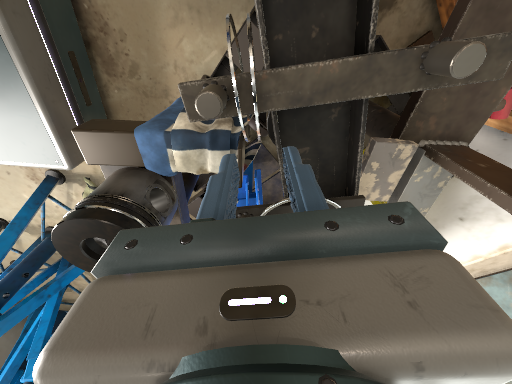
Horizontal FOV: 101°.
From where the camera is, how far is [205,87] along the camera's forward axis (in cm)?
17.3

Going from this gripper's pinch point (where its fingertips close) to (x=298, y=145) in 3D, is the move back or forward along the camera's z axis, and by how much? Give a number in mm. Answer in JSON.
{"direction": "forward", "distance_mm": 92}

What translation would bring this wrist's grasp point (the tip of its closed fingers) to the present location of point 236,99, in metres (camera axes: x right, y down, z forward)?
(-0.020, -0.056, 0.019)

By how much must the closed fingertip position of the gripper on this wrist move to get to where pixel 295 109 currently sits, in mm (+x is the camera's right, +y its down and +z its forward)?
(40, -67, 68)

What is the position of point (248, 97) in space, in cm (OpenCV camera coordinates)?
(-0.7, -8.4, 18.7)

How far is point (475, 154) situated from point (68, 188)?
51.27 inches

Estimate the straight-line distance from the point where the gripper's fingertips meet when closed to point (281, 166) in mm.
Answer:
79

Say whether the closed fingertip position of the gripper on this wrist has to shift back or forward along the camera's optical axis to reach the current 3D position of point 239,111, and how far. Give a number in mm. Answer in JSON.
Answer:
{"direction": "forward", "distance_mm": 26}

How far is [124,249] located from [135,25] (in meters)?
0.79

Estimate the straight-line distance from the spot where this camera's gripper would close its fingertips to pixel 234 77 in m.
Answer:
0.07

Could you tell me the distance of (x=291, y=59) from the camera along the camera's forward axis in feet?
0.67

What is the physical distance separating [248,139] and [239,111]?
0.05 metres

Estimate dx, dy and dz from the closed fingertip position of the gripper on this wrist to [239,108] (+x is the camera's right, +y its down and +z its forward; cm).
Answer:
(-1.8, -5.1, 2.4)

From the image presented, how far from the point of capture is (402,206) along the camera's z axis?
2.88 inches

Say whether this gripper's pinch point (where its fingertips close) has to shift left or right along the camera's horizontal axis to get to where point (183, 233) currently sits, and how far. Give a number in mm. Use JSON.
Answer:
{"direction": "left", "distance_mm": 30}

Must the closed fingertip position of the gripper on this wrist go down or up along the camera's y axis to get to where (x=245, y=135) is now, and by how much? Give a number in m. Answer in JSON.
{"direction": "up", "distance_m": 0.034}

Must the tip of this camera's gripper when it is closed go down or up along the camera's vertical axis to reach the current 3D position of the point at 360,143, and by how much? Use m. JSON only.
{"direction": "up", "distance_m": 0.028}

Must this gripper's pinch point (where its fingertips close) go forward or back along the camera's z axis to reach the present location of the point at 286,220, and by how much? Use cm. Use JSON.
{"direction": "back", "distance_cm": 8.7}

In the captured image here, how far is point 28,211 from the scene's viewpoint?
2.549 ft

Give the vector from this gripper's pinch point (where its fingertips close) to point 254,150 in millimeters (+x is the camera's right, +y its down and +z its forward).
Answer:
(-6, -52, 220)
